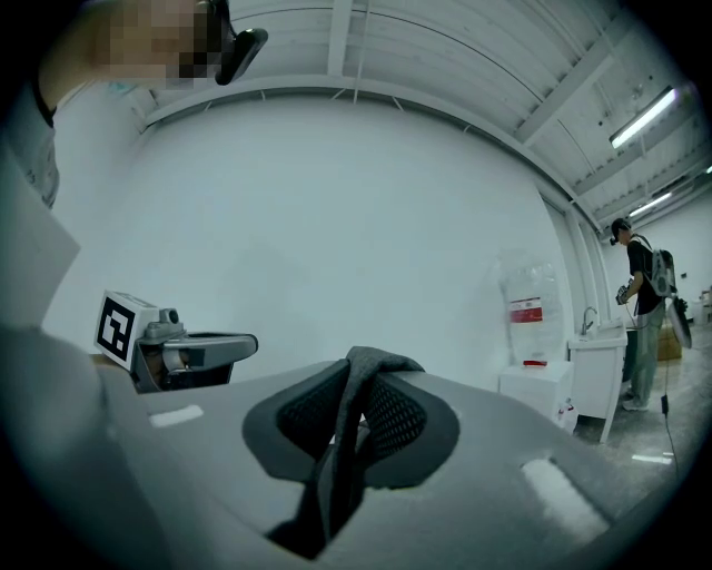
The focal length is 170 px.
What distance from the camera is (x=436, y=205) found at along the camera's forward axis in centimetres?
75.9

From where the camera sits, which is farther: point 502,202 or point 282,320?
point 502,202

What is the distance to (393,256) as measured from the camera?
2.154 feet

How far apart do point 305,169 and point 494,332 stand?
118.9 cm

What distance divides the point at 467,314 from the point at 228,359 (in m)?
0.799

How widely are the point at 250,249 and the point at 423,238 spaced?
716mm

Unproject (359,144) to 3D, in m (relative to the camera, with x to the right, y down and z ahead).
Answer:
(0.026, -0.784, 0.800)

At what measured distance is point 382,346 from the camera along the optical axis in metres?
0.571

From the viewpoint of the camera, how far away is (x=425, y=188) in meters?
0.777

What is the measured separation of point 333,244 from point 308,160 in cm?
49.6

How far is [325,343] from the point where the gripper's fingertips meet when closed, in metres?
0.479

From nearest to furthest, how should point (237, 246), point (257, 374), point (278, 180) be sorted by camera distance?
point (257, 374), point (237, 246), point (278, 180)

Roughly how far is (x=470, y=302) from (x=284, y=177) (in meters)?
1.023

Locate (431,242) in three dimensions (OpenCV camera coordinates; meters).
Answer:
(0.336, -0.177, 0.700)

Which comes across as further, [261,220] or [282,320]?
[261,220]

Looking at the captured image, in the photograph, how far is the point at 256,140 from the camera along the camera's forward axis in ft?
2.399

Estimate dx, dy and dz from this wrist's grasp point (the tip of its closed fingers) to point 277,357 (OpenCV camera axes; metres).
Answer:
(-0.258, 0.206, 0.410)

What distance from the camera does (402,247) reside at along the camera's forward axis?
67.2 cm

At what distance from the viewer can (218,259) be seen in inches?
22.13

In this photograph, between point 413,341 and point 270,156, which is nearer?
point 413,341

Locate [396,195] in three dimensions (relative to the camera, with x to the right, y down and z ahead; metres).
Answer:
(0.196, -0.412, 0.736)

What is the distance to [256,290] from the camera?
559mm

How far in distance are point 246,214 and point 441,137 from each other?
4.624 feet

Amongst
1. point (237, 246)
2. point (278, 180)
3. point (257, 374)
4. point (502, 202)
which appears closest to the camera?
point (257, 374)

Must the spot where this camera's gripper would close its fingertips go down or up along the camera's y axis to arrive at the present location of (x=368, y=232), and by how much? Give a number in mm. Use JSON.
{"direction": "up", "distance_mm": 257}

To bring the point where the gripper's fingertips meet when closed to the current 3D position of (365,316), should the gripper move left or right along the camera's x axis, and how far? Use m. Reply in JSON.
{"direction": "right", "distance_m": 0.043}

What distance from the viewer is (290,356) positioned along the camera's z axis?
0.524 m
